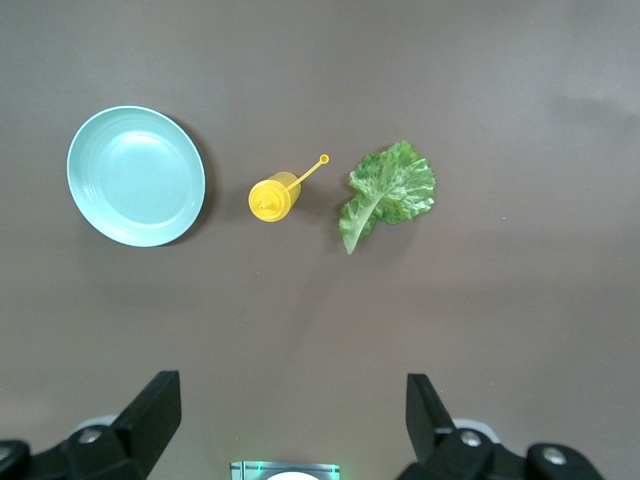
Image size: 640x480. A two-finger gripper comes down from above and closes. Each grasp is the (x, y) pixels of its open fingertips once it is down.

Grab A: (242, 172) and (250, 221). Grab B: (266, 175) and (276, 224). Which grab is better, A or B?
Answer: B

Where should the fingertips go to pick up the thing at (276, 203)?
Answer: [[250, 180], [292, 215]]

